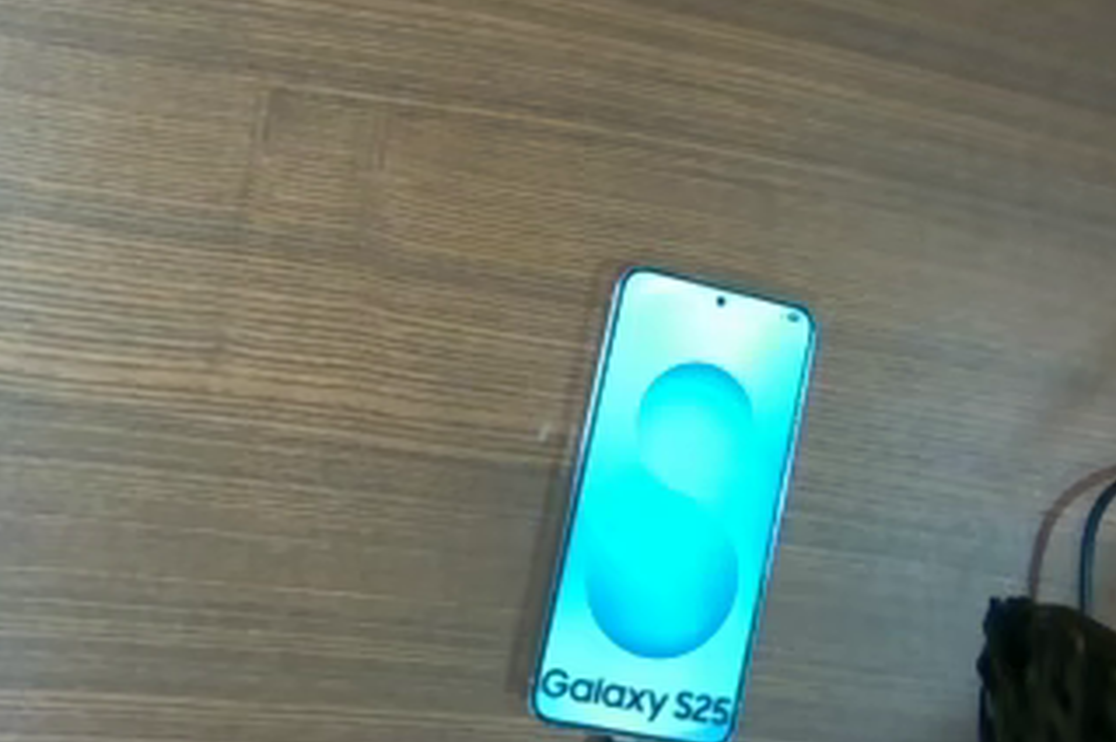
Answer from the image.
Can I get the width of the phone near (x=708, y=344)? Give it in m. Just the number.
0.070

